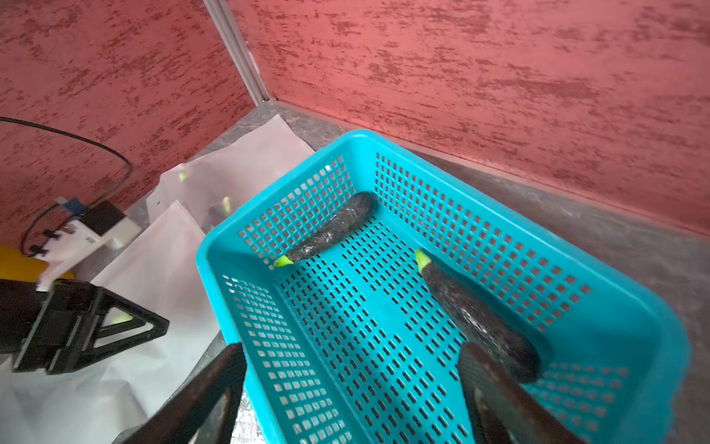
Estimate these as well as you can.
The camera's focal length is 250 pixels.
the eggplant at 480,319 approach depth from fingertips:
12cm
sideways offset of the eggplant at 480,319 from fingertips:
13cm right
fingers to the teal basket at 634,308 forward along the gripper's axis:
7cm
